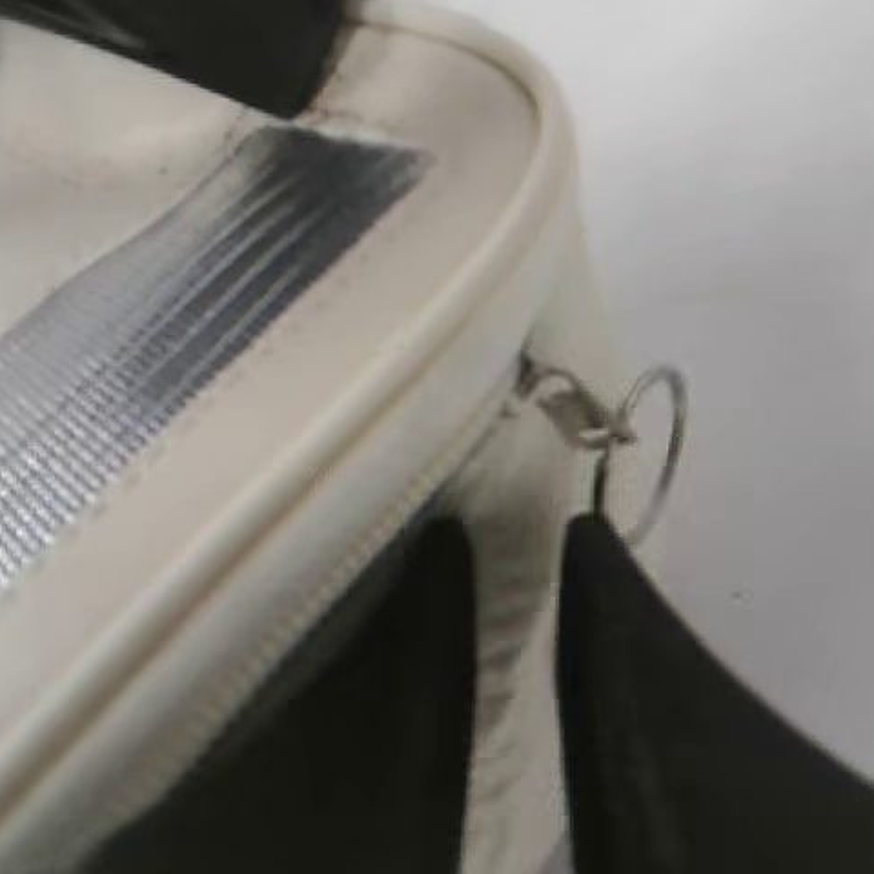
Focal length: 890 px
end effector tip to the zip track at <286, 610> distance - 4.1 cm
